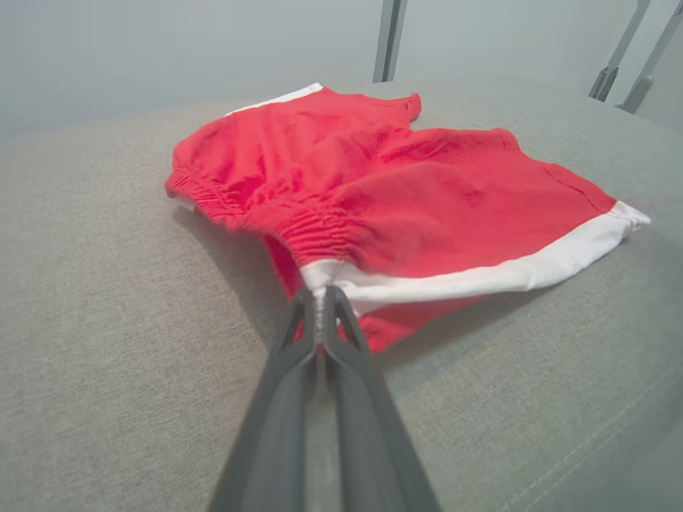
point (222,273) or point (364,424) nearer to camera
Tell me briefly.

That's point (364,424).

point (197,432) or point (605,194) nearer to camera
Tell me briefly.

That's point (197,432).

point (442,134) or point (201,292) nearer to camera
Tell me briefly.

That's point (201,292).

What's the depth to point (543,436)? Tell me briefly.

I'd say 17.0 cm.

